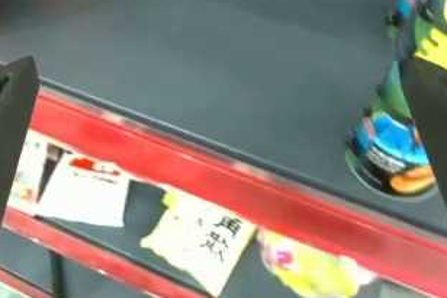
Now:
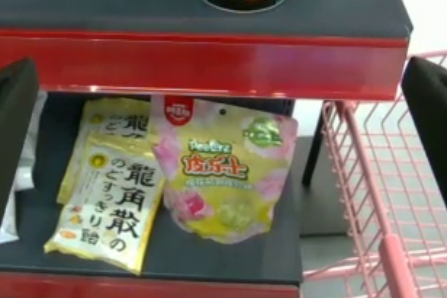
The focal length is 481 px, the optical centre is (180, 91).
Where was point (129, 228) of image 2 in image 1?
[219, 252]
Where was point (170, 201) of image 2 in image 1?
[262, 243]
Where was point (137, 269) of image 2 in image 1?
[216, 291]
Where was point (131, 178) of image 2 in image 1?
hidden
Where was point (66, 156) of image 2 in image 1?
hidden
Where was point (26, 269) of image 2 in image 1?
[123, 255]
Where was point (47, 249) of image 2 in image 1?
[143, 243]
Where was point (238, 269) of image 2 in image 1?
out of view
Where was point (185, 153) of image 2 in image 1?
hidden
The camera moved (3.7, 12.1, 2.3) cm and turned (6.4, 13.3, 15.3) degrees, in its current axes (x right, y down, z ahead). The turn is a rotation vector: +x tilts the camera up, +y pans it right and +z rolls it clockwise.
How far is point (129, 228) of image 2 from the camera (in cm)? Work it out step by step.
Same point in image 1: (219, 252)
Lens distortion: small
With the camera's turn undone = (219, 252) rotated by (-6.4, -13.3, -15.3) degrees = (158, 312)
Disparity in y = 312 − 228 = 84 px
Pixels from centre = 312 − 91 = 221 px
Depth = (focal length × move down − pixels from centre × move ahead) ÷ disparity = (481 × 12.1 − 221 × 2.3) ÷ 84 = (5820.1 − 508.3) ÷ 84 = 5311.8 ÷ 84 = 63.2 cm
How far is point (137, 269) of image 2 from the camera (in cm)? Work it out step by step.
Same point in image 1: (216, 291)
Lens distortion: small
With the camera's turn undone = (216, 291) rotated by (-6.4, -13.3, -15.3) degrees = (166, 353)
Disparity in y = 353 − 269 = 84 px
Pixels from centre = 353 − 91 = 262 px
Depth = (focal length × move down − pixels from centre × move ahead) ÷ disparity = (481 × 12.1 − 262 × 2.3) ÷ 84 = (5820.1 − 602.6) ÷ 84 = 5217.5 ÷ 84 = 62.1 cm
